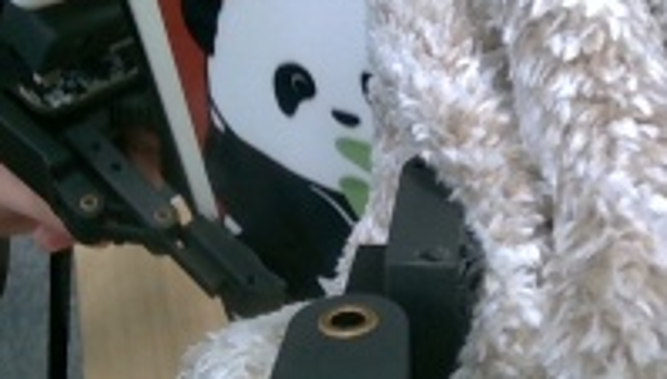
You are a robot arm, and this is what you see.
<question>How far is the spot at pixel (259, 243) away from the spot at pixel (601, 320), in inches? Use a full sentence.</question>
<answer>The estimated distance from the spot at pixel (601, 320) to the spot at pixel (259, 243) is 7 in.</answer>
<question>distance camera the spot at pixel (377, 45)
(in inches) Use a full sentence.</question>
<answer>From the viewpoint of this photo, the spot at pixel (377, 45) is 4 in away.</answer>
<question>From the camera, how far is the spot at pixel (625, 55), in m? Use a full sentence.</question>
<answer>From the viewpoint of this photo, the spot at pixel (625, 55) is 0.07 m away.</answer>
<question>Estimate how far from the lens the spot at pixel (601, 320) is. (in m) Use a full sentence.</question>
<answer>The range from the camera to the spot at pixel (601, 320) is 0.07 m.</answer>
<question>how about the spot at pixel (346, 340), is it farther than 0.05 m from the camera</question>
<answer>Yes</answer>
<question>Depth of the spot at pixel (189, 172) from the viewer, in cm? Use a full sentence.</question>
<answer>The range from the camera to the spot at pixel (189, 172) is 25 cm.</answer>
